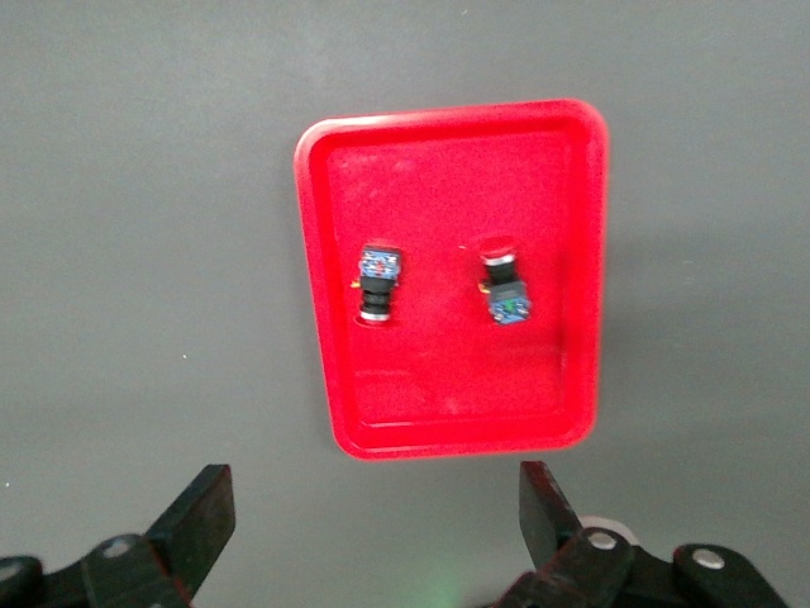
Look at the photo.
At its longest, one of the red buttons measures roughly 7.0 centimeters.
Width-wise, one of the red buttons comes in at 3.4 centimeters.
The width across the red tray works out to 26.9 centimeters.
The camera sees the red tray at a depth of 43.9 centimeters.
